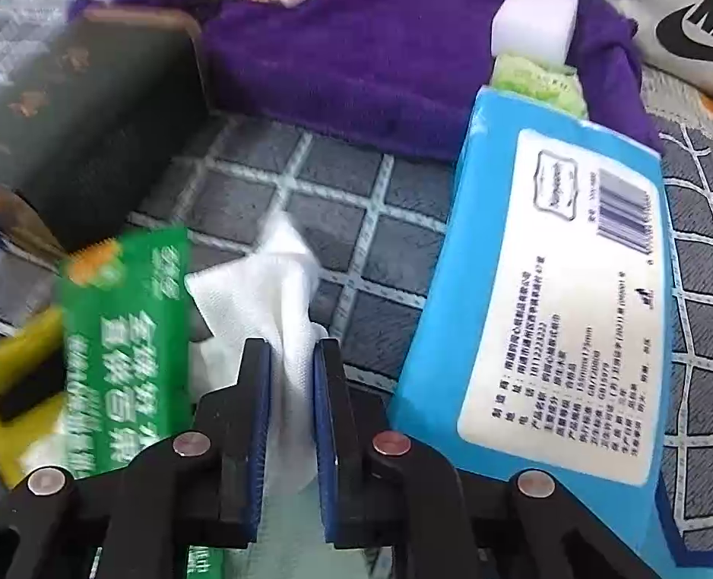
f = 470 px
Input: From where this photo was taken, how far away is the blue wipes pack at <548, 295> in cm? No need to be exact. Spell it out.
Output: thirteen centimetres
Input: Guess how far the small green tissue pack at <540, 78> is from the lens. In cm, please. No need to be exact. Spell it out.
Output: twenty-two centimetres
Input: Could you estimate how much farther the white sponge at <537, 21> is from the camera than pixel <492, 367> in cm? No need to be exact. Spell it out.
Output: thirteen centimetres
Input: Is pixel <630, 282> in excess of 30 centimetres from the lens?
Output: no
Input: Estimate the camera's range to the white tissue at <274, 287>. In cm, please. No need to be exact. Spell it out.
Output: thirteen centimetres
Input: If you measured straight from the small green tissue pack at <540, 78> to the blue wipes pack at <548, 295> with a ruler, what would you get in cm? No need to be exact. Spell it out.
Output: fourteen centimetres
